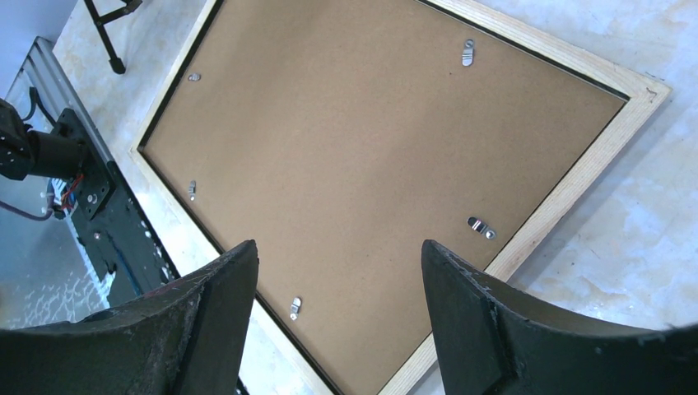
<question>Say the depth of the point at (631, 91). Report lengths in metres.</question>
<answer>0.224 m</answer>
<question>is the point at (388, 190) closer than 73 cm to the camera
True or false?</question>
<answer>true</answer>
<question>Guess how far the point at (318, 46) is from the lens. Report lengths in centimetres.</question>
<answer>36.2 cm</answer>
